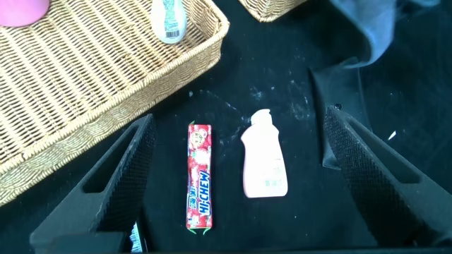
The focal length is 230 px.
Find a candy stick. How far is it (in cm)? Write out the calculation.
Position in the image: (200, 176)
Edges: (199, 124), (199, 228)
Size in pixels = 228 - 124 = 104 px
Actual size: about 12.5 cm
Depth = focal length * actual size / size in pixels = 230 * 12.5 / 104 = 27.6 cm
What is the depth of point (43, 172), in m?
0.26
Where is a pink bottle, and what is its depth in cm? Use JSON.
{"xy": [263, 166], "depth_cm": 28.1}
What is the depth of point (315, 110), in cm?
35.1
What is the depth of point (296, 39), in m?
0.39
